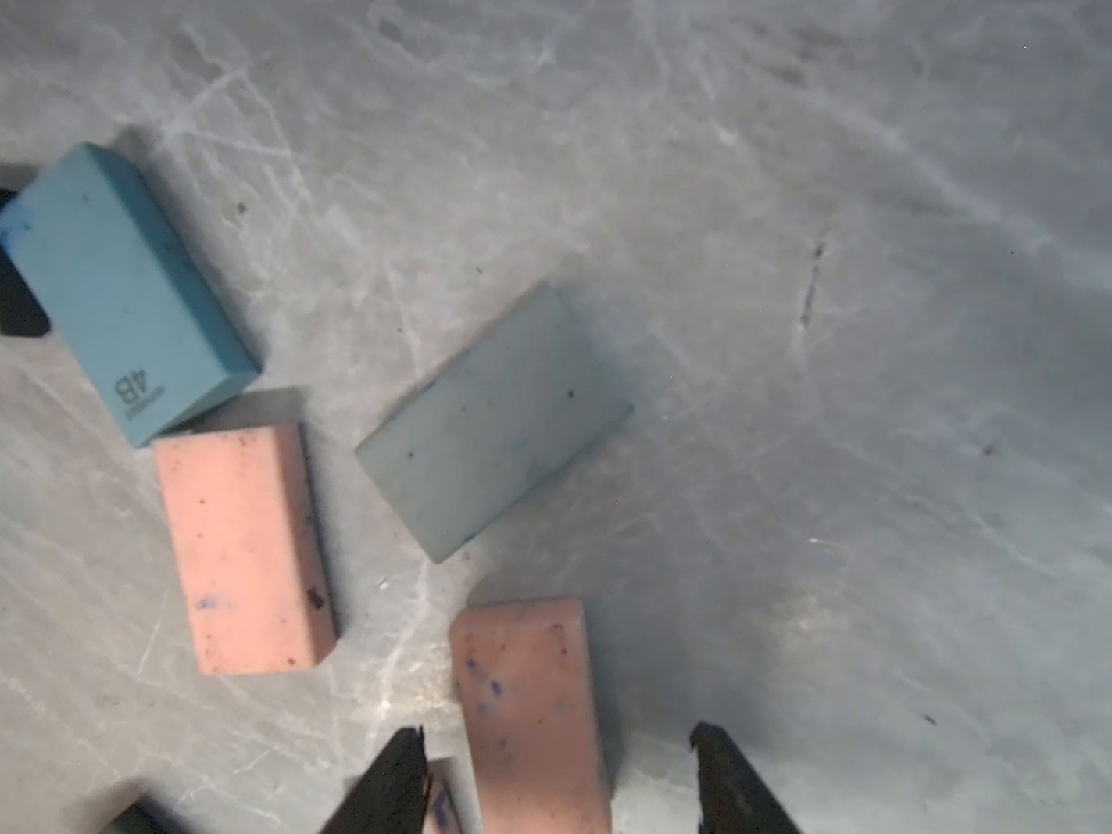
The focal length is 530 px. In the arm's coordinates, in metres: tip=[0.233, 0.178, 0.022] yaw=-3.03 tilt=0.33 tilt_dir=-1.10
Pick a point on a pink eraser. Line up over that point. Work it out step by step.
Pink eraser: pixel (236, 493)
Where the gripper would land: (566, 747)
Offset right in the image ≈ -0.061 m
Offset up in the image ≈ 0.044 m
Image right, in the arm's axes = (cos(yaw), sin(yaw)) = (cos(-3.03), sin(-3.03)) = (-0.994, -0.111)
Image up, in the arm's axes = (-sin(yaw), cos(yaw)) = (0.111, -0.994)
Move = offset right · image right + offset up · image up = -0.061 · (-0.994, -0.111) + 0.044 · (0.111, -0.994) = (0.066, -0.037) m
Goal = tip + move = (0.233, 0.178) + (0.066, -0.037) = (0.299, 0.141) m
Length of the move = √(0.066² + (-0.037)²) = 0.076 m
Lined up already (within 0.02 m)? 0.076 ≥ 0.02, so no
